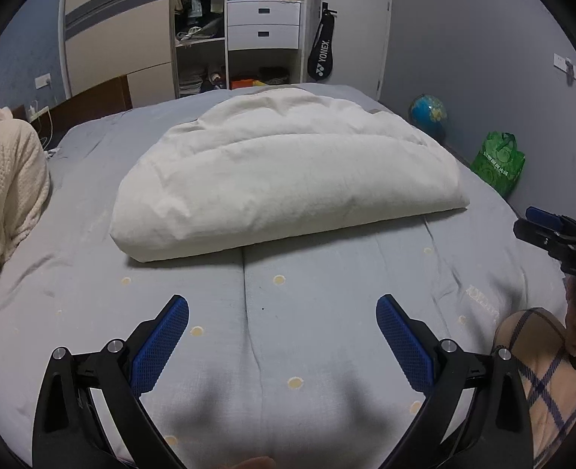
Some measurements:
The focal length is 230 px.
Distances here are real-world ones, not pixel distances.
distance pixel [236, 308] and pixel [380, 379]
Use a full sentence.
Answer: A string stretched from pixel [236, 308] to pixel [380, 379] would measure 6.3 inches.
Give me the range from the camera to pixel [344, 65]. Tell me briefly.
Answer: The image puts pixel [344, 65] at a depth of 69.0 inches.
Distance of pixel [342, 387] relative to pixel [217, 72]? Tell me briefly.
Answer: As the crow flies, pixel [217, 72] to pixel [342, 387] is 81.2 inches.
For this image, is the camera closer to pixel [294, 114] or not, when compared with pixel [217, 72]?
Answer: yep
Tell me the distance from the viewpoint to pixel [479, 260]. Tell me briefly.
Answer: Pixel [479, 260] lies at roughly 10.7 inches from the camera.
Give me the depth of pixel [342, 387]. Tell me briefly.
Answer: Pixel [342, 387] has a depth from the camera of 6.6 inches.
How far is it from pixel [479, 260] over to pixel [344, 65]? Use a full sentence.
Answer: The real-world distance between pixel [479, 260] and pixel [344, 65] is approximately 88.5 inches.
